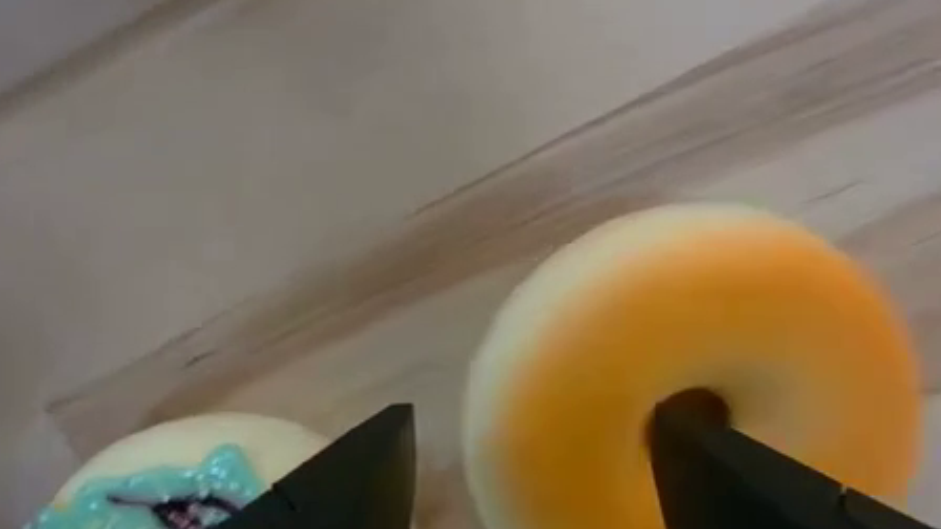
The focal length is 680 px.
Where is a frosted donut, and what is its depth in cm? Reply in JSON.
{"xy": [696, 294], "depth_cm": 10.5}
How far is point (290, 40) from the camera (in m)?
0.126
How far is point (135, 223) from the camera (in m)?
0.134
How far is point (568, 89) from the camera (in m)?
0.129
